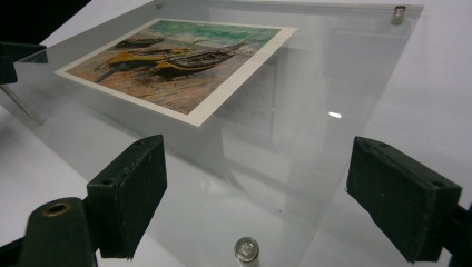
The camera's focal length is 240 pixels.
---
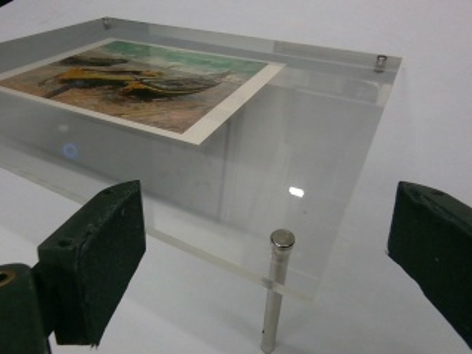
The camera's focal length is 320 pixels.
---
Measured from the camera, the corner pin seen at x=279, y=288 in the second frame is 9.9cm away.
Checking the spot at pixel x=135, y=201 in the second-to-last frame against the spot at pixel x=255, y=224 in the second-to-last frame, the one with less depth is the spot at pixel x=135, y=201 in the second-to-last frame.
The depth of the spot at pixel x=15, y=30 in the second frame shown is 41.0cm.
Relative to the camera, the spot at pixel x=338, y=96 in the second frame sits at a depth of 21.1cm.
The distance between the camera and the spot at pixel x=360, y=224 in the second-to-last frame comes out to 12.8cm.
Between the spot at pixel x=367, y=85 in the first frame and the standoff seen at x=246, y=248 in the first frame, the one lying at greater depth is the spot at pixel x=367, y=85 in the first frame.
